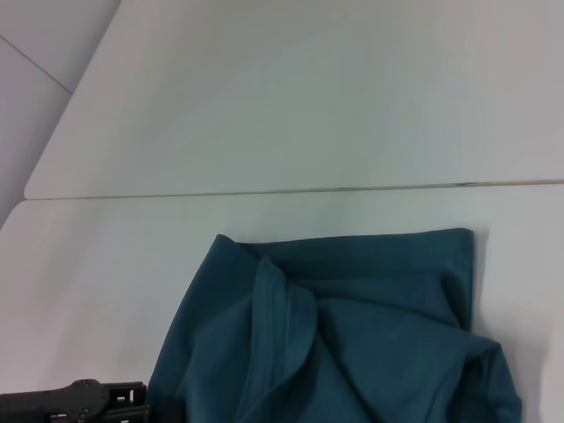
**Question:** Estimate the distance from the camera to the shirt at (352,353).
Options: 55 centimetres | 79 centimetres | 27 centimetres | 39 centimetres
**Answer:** 39 centimetres

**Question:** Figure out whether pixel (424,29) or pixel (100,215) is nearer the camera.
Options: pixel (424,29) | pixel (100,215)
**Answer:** pixel (424,29)

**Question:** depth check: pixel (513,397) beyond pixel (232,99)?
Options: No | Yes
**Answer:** No

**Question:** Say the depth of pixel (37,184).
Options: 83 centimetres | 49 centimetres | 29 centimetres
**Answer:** 83 centimetres

